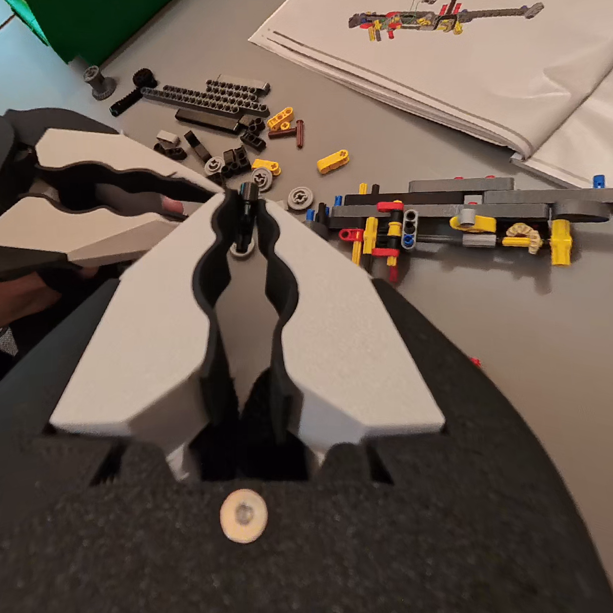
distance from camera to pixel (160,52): 0.360 m
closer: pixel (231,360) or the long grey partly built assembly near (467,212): the long grey partly built assembly near (467,212)
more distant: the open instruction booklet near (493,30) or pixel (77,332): the open instruction booklet near (493,30)
